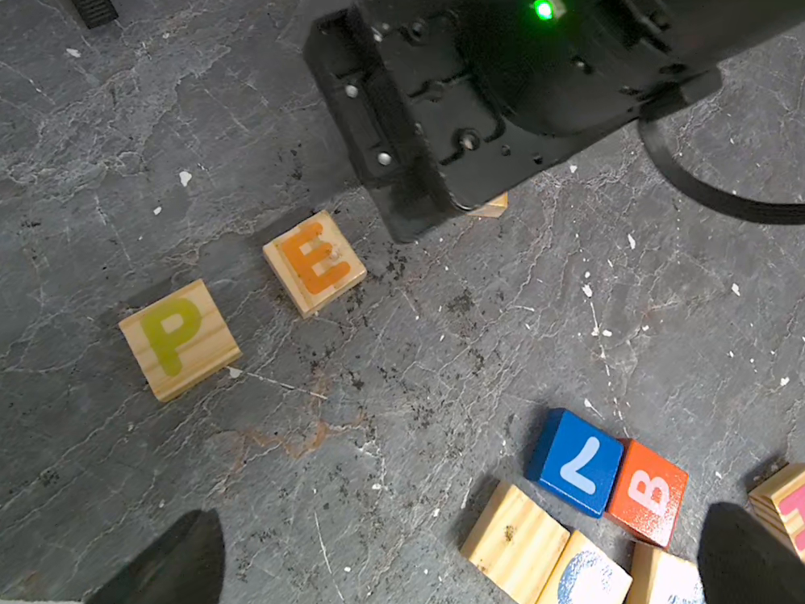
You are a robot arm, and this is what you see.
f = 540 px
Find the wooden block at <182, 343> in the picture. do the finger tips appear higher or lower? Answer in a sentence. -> In the picture, the finger tips appear lower than the wooden block at <182, 343>.
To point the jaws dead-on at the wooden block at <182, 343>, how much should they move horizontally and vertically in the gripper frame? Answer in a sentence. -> The in-plane displacement from the gripper axis to the wooden block at <182, 343> amounts to 3.9 inches left and 1.2 inches down.
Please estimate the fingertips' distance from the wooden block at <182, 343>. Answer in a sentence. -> Measured at the fingertips, my distance to the wooden block at <182, 343> is 5.5 inches.
